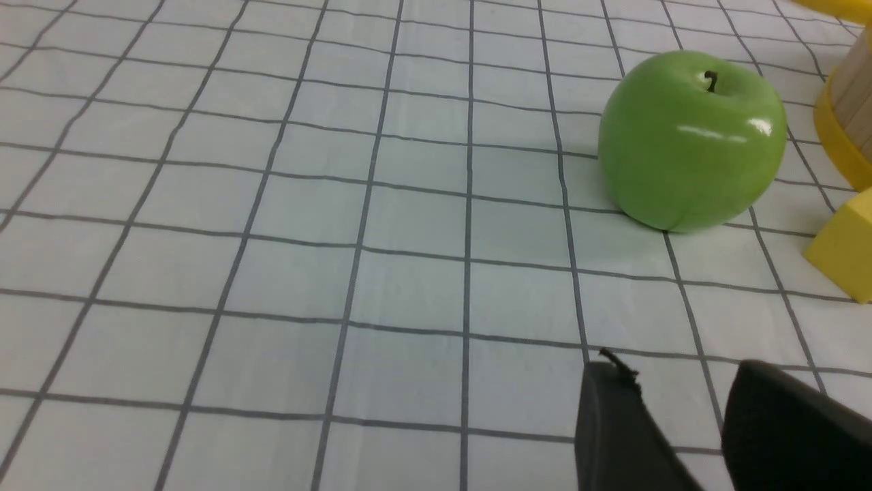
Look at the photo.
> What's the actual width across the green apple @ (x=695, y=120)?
3.0 in
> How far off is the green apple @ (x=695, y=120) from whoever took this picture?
9.9 in
